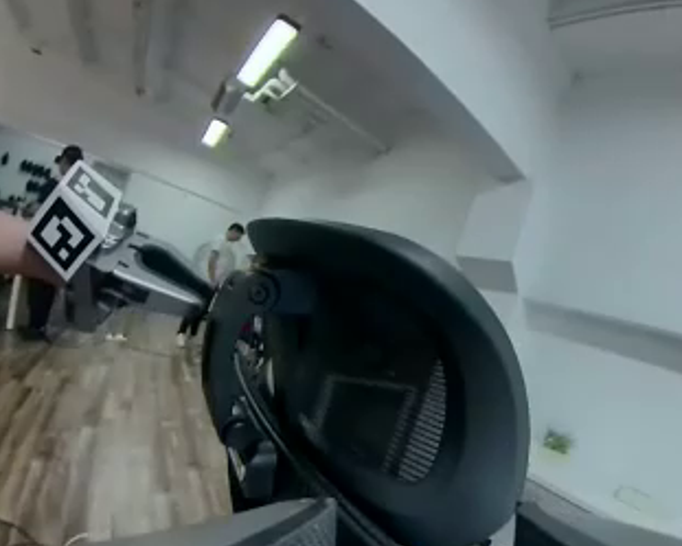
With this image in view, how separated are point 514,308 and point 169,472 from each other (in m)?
2.14

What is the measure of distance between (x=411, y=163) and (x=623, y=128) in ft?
6.52

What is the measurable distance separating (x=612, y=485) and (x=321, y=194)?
178.52 inches

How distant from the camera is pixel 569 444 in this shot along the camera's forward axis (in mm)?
1276

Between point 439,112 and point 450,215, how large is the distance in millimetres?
1027

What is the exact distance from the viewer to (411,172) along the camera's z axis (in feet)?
10.48

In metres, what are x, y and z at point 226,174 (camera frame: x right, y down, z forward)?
(-2.039, -1.762, 6.080)

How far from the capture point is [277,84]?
3.23 meters

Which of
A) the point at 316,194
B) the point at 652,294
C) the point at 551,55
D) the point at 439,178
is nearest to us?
the point at 652,294

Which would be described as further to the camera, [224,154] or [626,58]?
[224,154]

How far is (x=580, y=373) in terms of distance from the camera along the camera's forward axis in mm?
1385

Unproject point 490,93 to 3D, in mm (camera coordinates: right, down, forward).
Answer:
(714, -973, 1564)

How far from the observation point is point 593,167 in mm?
1605

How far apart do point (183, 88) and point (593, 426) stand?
6313 mm

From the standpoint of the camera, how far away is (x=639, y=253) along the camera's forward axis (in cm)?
123.0

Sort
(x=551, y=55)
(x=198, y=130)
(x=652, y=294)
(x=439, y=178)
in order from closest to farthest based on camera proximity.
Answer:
(x=652, y=294), (x=551, y=55), (x=439, y=178), (x=198, y=130)

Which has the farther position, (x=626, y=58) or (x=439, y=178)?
(x=439, y=178)

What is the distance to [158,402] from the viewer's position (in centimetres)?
236.1

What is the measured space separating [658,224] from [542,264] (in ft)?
2.20

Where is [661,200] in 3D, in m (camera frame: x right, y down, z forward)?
(1.570, -0.469, 1.211)

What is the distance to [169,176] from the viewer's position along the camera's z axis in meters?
5.63

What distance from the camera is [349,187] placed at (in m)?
4.10
